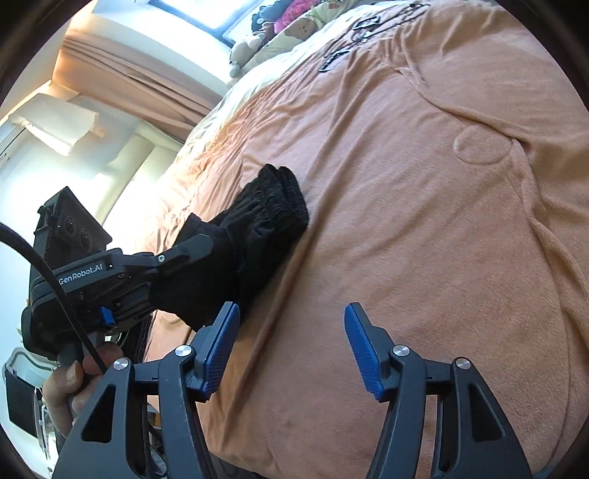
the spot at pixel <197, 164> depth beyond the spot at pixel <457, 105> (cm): 81.9
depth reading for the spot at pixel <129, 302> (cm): 14.3
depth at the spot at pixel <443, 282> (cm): 13.5
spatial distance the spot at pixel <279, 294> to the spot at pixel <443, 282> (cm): 16.7
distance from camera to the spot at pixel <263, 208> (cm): 26.8
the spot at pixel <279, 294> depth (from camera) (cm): 24.8
